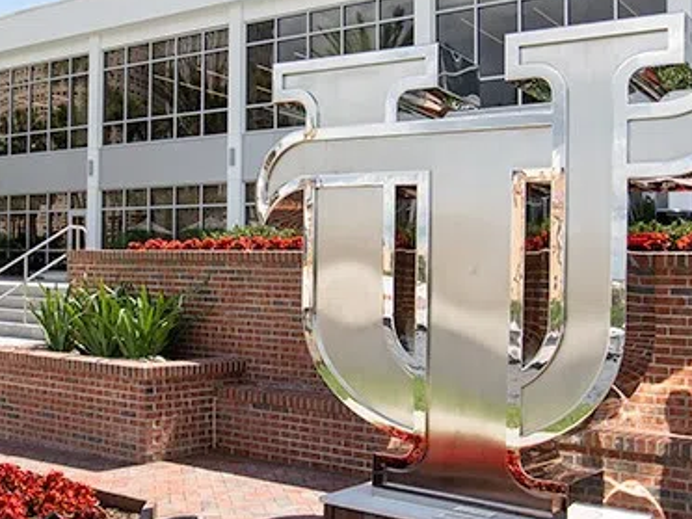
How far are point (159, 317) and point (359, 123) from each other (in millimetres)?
3456

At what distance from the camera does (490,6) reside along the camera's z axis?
2090 cm

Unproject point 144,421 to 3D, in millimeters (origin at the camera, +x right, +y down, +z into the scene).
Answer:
(-1649, 1321, 8078)

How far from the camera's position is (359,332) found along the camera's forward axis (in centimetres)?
620

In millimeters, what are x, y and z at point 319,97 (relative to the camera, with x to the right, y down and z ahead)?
(-180, -1068, 6543)

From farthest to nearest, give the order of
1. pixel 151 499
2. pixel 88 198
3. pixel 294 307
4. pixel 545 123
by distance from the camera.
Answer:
1. pixel 88 198
2. pixel 294 307
3. pixel 151 499
4. pixel 545 123

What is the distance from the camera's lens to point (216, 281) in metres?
9.18

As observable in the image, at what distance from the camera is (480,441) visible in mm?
5909

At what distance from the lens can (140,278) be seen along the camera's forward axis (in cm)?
991

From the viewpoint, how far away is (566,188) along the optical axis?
5571mm

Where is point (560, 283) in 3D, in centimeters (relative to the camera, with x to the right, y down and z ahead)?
(116, 13, 558)

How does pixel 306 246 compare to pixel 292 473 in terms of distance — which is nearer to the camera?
pixel 306 246

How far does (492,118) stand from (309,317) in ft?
5.54

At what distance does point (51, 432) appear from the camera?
881cm

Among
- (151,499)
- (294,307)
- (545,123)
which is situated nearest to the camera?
(545,123)

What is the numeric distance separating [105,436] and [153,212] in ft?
61.3

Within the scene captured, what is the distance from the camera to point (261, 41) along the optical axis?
2467 cm

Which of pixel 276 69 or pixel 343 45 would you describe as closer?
pixel 276 69

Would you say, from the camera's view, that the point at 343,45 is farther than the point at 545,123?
Yes

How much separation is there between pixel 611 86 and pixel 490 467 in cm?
225

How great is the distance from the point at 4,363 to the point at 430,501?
16.1 feet

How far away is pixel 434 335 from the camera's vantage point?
597cm

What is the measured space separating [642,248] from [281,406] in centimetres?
302
